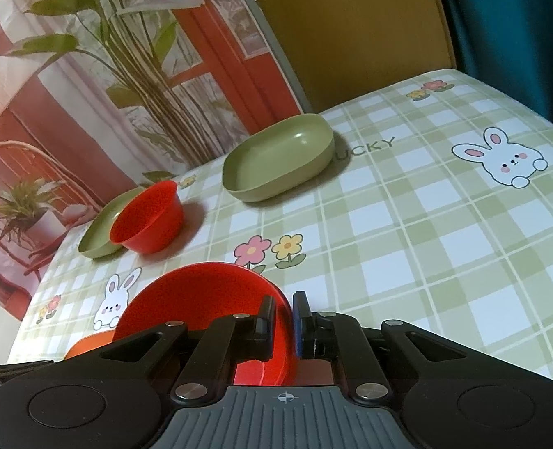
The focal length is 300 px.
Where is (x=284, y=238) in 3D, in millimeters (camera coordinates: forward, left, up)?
(302, -8, -13)

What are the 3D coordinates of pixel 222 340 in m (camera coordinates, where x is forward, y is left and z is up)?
(0.081, 0.015, -0.032)

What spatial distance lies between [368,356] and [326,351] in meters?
0.025

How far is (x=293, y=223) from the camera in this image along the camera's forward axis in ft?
1.020

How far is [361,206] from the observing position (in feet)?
0.929

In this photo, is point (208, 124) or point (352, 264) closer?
point (352, 264)

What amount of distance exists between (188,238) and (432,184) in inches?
11.42

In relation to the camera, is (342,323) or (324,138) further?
(324,138)

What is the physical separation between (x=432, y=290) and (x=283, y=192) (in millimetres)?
212

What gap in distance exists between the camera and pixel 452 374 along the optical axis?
5.6 cm

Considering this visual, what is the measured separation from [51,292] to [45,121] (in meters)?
0.346

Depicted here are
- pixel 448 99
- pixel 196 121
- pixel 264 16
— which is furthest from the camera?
pixel 196 121

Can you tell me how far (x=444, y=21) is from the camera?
37.6cm

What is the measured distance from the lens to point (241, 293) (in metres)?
0.185

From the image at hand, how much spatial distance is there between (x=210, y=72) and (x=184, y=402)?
0.519m

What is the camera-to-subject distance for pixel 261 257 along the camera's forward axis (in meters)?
0.297

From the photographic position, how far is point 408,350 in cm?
6.9

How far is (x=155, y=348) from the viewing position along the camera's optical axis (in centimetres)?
7.2

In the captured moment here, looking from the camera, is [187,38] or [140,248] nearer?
[140,248]

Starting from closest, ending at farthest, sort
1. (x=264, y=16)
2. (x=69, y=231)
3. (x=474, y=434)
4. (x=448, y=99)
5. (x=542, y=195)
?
(x=474, y=434), (x=542, y=195), (x=448, y=99), (x=264, y=16), (x=69, y=231)

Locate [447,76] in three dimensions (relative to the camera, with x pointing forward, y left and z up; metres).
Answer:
(0.400, -0.276, 0.242)

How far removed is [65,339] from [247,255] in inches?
12.53

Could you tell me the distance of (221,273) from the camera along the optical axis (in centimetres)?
18.7
